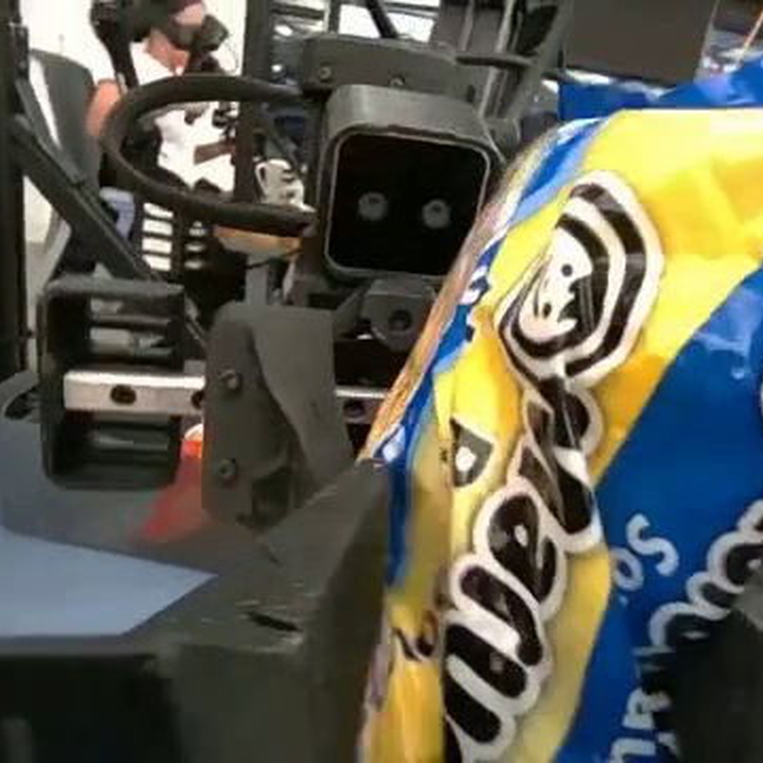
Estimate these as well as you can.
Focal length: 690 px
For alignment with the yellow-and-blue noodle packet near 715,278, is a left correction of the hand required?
no

